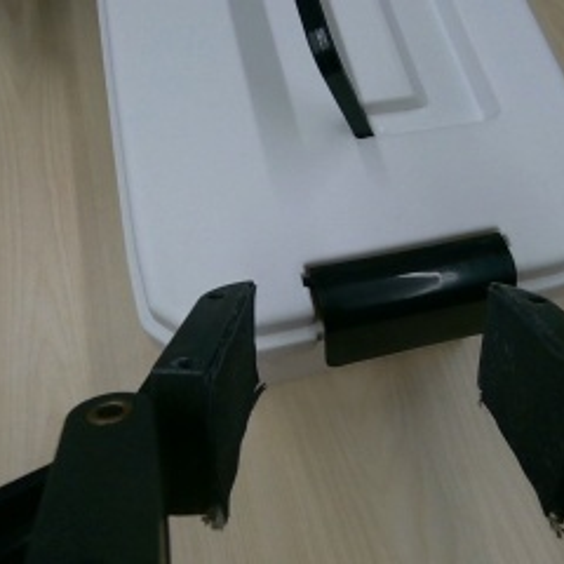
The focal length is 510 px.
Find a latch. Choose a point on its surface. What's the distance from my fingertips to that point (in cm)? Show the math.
Where the fingertips would meet: pixel (359, 311), depth ≈ 11.2 cm
Latch: pixel (410, 294), depth ≈ 16.4 cm
Ahead = object depth − fingertip depth = 16.4 − 11.2 = 5.2 cm
Right of the fingertips ≈ 2.0 cm
Down from the fingertips ≈ -0.2 cm
Distance = √(ahead² + right² + down²) = √(5.2² + 2.0² + (-0.2)²) = 5.6 cm
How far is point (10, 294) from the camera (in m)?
0.303
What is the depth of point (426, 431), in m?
0.290
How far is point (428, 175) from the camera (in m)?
0.181
